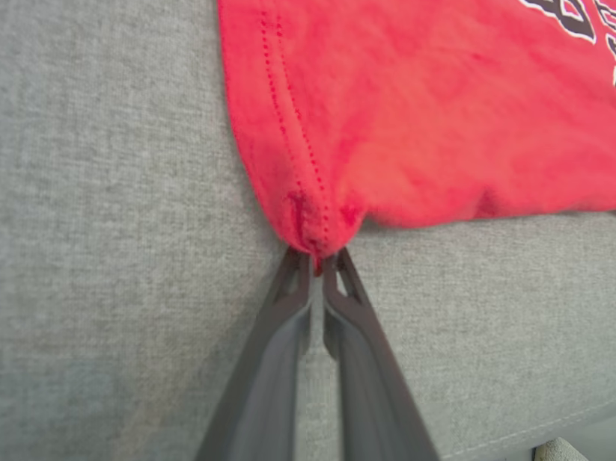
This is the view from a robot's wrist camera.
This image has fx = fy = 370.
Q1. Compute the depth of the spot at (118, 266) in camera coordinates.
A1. About 80 millimeters.

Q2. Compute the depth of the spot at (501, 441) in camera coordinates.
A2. About 135 millimeters.

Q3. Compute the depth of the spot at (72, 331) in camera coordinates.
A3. About 75 millimeters.

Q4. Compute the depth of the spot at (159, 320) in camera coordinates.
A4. About 82 millimeters.

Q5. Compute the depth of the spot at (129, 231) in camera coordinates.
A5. About 81 millimeters.

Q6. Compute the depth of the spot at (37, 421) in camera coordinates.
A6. About 71 millimeters.

